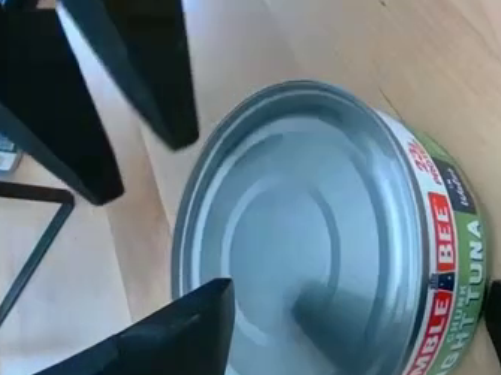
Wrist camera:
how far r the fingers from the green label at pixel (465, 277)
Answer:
It measures 24 millimeters.
